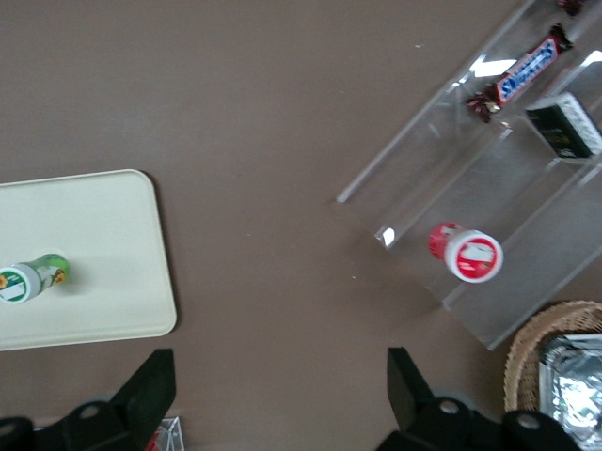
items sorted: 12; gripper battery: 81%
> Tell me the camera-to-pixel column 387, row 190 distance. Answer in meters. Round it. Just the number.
0.54
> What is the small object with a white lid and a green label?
It is a small plastic container with a white cap.
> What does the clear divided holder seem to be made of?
Clear plastic
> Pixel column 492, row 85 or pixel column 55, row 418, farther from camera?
pixel column 55, row 418
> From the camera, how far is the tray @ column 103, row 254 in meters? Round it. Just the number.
0.56
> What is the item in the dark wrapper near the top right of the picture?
A chocolate bar
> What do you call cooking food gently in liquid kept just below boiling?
Simmering
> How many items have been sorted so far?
12 items have been sorted so far.
